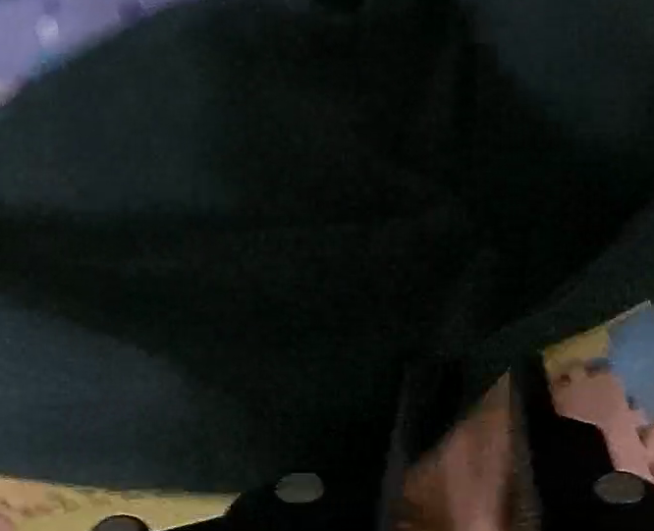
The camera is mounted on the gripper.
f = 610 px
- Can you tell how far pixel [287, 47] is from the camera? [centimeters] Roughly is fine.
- The depth is 24 cm.
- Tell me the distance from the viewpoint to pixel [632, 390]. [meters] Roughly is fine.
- 0.97 m, roughly.
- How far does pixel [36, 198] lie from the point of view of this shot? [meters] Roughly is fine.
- Maybe 0.23 m.
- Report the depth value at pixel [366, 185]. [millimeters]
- 223 mm.
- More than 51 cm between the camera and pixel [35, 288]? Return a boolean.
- false
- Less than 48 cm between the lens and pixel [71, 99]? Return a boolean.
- true
